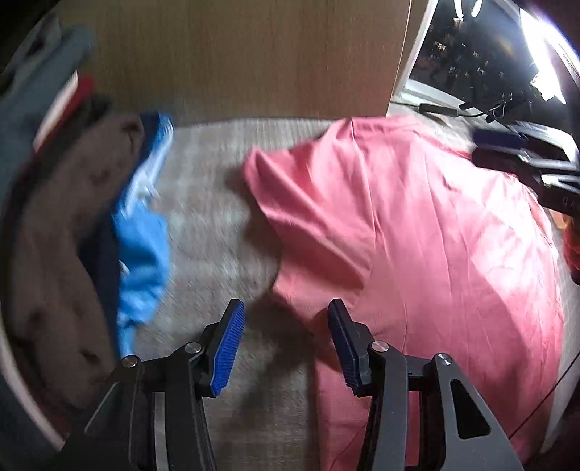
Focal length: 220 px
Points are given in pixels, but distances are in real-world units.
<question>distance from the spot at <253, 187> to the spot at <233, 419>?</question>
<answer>13.9 cm</answer>
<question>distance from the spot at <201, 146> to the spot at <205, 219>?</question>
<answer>7.2 cm</answer>
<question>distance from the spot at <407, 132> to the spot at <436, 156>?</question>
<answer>3.8 cm</answer>
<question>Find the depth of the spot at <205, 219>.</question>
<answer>13.3 cm</answer>
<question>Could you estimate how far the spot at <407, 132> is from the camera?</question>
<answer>17.8 cm</answer>
